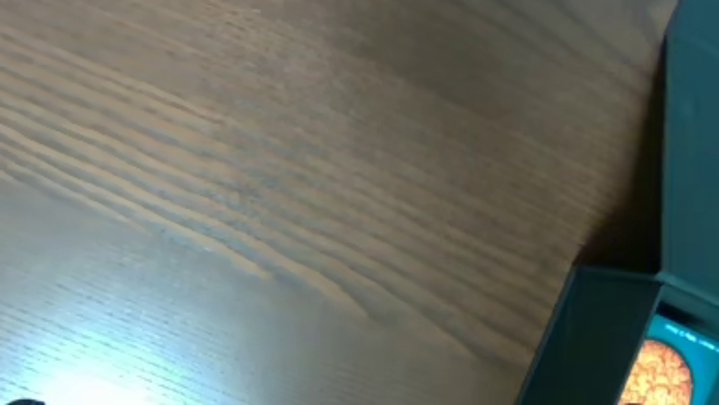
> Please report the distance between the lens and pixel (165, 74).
The camera is 34.6 cm from pixel (165, 74).
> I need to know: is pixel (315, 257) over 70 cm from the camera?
No
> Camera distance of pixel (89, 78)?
Around 33.8 cm.
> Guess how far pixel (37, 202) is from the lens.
Somewhere near 33.1 cm.
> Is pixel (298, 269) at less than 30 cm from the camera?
No
